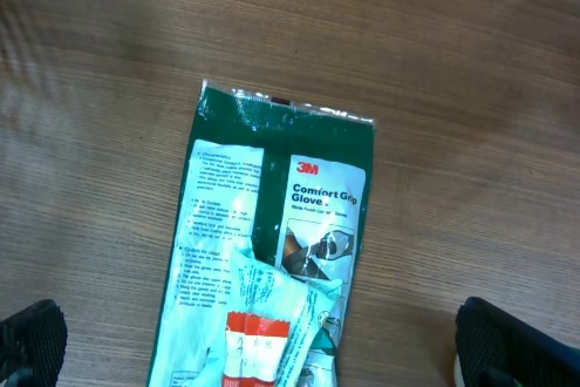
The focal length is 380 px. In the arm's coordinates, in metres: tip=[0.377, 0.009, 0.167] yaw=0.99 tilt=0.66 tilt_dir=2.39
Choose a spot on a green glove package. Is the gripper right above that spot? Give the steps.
Green glove package: pixel (271, 214)
Going straight down, the gripper lands at: (234, 285)
Error right in the picture ≈ 0.026 m
Error up in the picture ≈ 0.047 m
Picture right, in the arm's axes = (cos(yaw), sin(yaw)) = (cos(0.99), sin(0.99)) = (0.549, 0.836)
Picture up, in the arm's axes = (-sin(yaw), cos(yaw)) = (-0.836, 0.549)
Move = error right * picture right + error up * picture up = 0.026 * (0.549, 0.836) + 0.047 * (-0.836, 0.549) = (-0.025, 0.048) m
Goal = tip + move = (0.377, 0.009) + (-0.025, 0.048) = (0.352, 0.057) m
Distance to move = sqrt((-0.025)^2 + 0.048^2) = 0.054 m
Lined up (within 0.02 m)? 0.054 >= 0.02, so no
